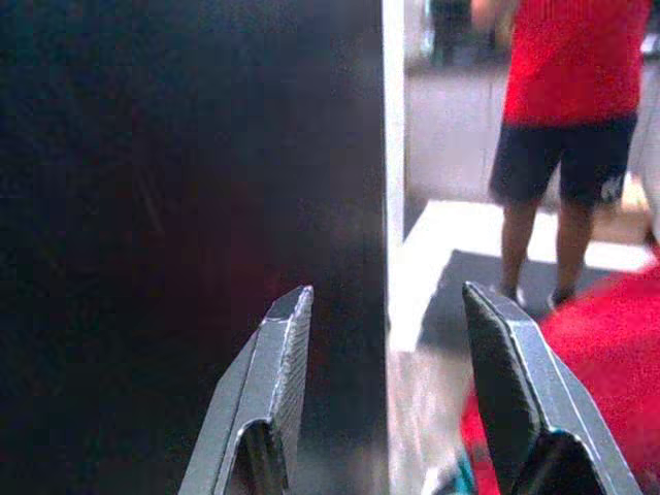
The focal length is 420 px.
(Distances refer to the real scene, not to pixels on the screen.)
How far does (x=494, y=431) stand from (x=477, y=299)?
0.092 ft

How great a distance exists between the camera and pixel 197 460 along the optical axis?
65 millimetres

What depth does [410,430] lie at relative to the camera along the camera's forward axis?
975 mm

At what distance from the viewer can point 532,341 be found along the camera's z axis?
3.09 inches

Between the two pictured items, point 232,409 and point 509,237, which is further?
point 509,237

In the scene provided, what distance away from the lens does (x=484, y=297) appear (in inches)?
3.72

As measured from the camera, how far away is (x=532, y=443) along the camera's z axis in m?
0.07

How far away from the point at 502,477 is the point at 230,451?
5.2cm

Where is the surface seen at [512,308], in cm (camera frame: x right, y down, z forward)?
(3.8, 1.3, 8.8)

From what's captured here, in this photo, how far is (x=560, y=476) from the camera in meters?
0.07

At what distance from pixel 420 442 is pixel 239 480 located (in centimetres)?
99.8

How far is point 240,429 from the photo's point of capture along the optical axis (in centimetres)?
6.8

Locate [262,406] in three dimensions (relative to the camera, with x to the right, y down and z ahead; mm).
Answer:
(-12, 27, 70)

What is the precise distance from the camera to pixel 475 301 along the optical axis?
9.7cm

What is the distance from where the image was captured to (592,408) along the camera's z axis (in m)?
0.07

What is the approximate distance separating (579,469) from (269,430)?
0.157 ft

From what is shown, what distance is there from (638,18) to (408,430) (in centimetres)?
104.3

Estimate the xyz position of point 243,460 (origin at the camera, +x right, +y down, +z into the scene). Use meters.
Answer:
(-0.014, 0.034, 0.066)

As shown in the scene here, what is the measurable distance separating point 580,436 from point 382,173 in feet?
1.16
